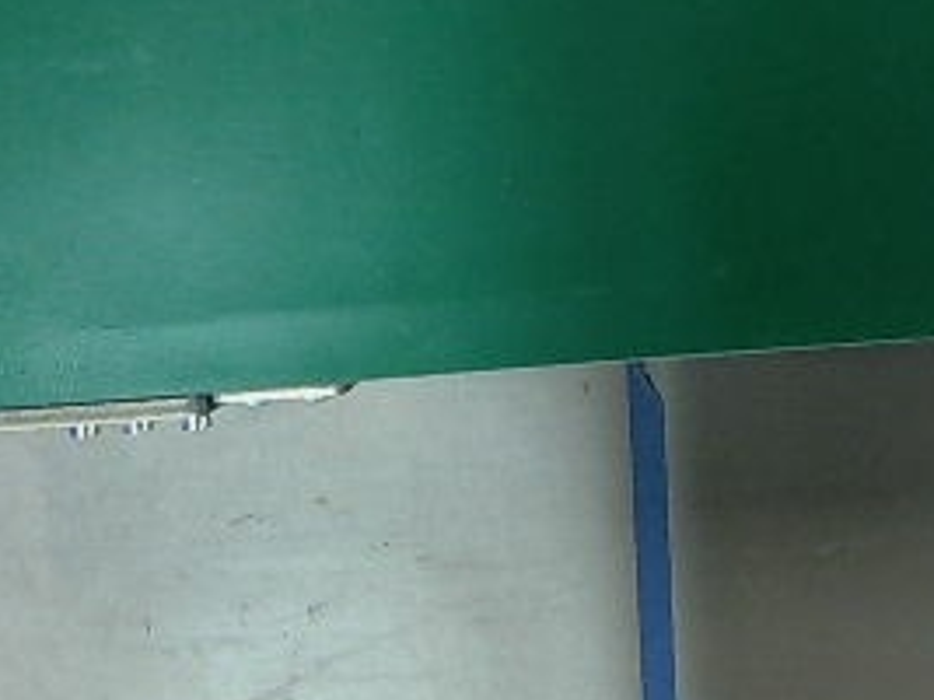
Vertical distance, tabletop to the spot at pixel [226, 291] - 68 millimetres
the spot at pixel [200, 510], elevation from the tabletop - 0 millimetres
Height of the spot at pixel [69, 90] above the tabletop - 68 millimetres
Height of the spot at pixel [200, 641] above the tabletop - 0 millimetres
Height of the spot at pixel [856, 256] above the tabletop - 68 millimetres
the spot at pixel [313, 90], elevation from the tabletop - 67 millimetres
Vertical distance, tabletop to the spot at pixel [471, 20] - 67 millimetres
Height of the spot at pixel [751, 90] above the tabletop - 67 millimetres
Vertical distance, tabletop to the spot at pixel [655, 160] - 67 millimetres
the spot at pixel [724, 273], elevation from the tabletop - 69 millimetres
